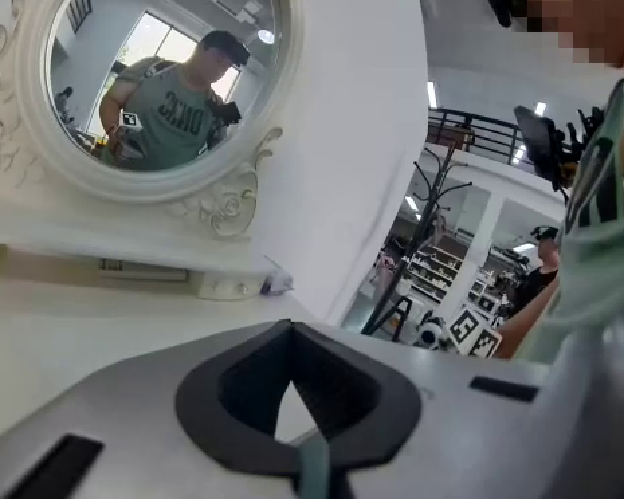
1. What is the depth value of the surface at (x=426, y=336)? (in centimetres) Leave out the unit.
243.8
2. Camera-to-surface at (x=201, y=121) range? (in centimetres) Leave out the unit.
34.2
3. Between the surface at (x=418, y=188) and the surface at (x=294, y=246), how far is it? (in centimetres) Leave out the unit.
459.1
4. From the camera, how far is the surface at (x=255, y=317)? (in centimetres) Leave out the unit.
44.3
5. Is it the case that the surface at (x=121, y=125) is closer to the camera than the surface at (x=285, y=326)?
No.
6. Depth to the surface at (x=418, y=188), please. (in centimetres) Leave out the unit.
432.0
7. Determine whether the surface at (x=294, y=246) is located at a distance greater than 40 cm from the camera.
Yes.
